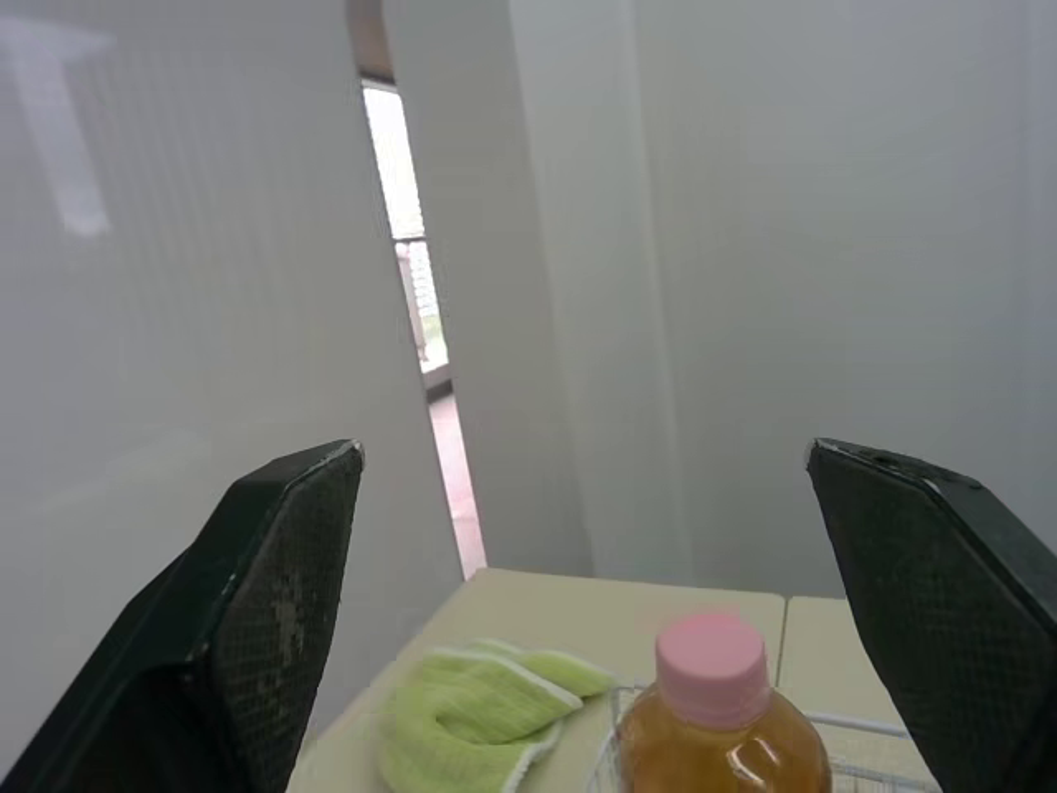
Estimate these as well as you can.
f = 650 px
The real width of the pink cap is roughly 2.9 centimetres.
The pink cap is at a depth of 17.8 centimetres.
